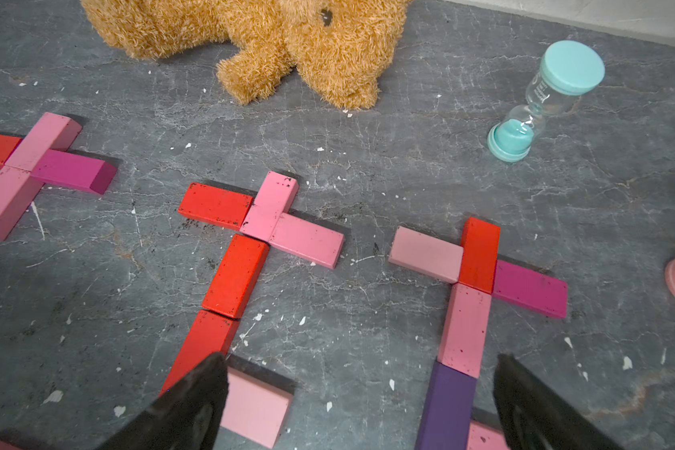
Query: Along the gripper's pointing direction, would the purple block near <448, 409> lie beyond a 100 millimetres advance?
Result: No.
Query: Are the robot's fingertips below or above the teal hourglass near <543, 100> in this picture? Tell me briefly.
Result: The robot's fingertips appear below the teal hourglass near <543, 100> in the picture.
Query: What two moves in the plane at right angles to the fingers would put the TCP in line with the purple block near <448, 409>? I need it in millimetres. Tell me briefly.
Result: Just 60 millimetres right and 118 millimetres down.
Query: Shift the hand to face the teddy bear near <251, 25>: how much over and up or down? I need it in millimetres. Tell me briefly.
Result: 118 millimetres left and 124 millimetres up, then it's aligned.
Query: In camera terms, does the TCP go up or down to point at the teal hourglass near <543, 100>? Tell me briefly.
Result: Up from the camera's view.
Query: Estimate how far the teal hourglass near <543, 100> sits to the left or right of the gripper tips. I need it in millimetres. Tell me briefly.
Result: Something like 145 millimetres right.
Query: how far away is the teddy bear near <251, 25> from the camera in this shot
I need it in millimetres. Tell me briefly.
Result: 276 millimetres, roughly.
